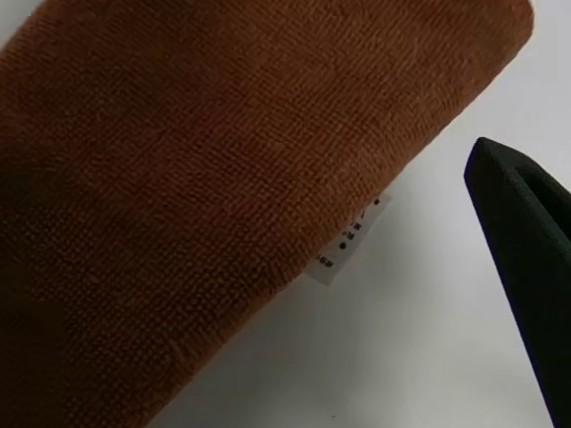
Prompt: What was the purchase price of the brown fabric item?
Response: The photo does not show what the brown fabric item cost.

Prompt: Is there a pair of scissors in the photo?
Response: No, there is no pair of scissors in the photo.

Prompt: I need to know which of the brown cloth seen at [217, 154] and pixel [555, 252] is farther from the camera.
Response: brown cloth seen at [217, 154]

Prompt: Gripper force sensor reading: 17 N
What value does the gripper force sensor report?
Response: 17 N

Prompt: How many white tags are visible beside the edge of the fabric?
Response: There is one white tag visible.

